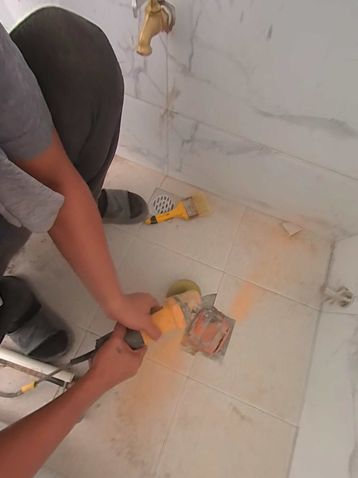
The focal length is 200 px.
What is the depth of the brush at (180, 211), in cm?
65.8
